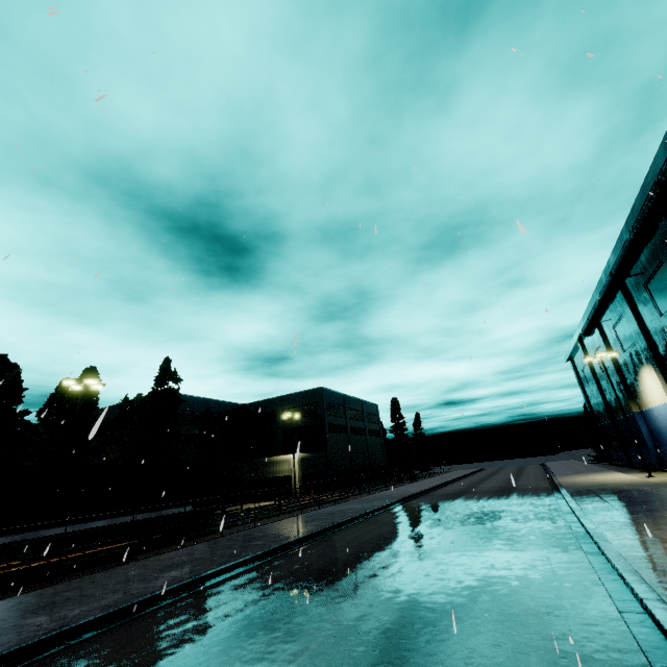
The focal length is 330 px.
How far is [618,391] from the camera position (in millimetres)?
35938

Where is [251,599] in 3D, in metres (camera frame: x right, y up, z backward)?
(-2.21, -7.20, -9.02)

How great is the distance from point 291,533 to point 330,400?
124 ft

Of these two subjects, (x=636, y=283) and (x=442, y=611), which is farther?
(x=636, y=283)

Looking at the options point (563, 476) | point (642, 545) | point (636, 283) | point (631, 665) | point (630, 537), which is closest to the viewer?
point (631, 665)

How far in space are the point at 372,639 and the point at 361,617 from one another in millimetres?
1067

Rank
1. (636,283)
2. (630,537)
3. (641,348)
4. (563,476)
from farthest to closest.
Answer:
(563,476), (641,348), (636,283), (630,537)

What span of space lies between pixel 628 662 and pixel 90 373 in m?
43.2

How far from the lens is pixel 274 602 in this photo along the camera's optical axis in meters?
8.61

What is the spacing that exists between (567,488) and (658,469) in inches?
582

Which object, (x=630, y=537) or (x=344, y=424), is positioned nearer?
(x=630, y=537)

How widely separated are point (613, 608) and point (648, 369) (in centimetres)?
2908

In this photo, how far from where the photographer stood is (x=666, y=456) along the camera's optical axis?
28766 mm

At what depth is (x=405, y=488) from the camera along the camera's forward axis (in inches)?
1524

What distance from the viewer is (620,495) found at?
17.7m

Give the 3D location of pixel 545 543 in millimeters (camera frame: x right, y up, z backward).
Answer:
(7214, -7143, -11344)

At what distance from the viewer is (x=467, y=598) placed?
25.0 ft

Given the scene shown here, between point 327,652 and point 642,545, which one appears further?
point 642,545

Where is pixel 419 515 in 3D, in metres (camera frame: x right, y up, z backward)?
(5.18, -10.95, -20.08)

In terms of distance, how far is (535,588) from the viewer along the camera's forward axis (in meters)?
7.79

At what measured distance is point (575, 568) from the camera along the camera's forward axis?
8.76 m

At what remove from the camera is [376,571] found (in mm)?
10266

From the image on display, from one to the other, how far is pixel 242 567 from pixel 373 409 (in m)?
60.6
